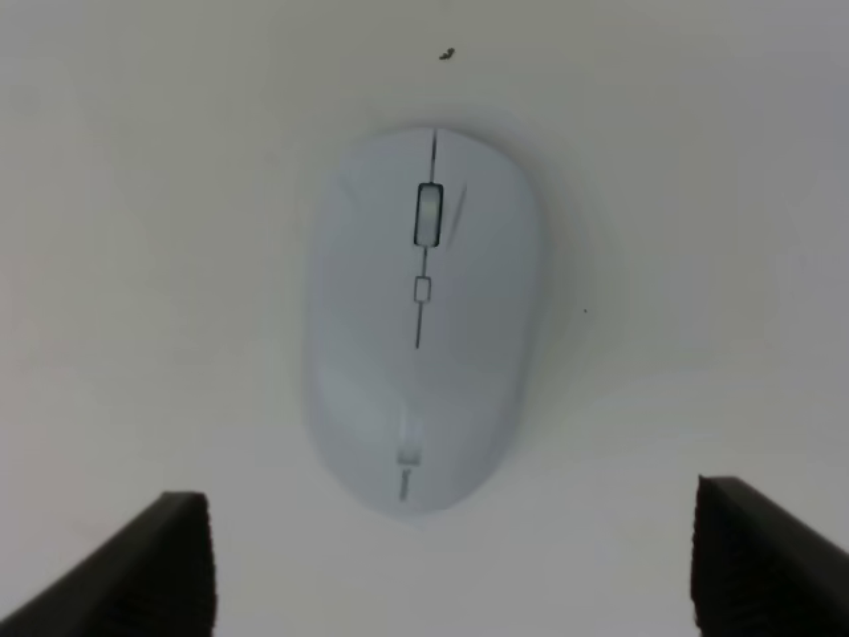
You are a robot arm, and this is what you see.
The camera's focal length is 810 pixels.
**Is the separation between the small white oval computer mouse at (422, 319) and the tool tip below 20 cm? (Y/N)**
Y

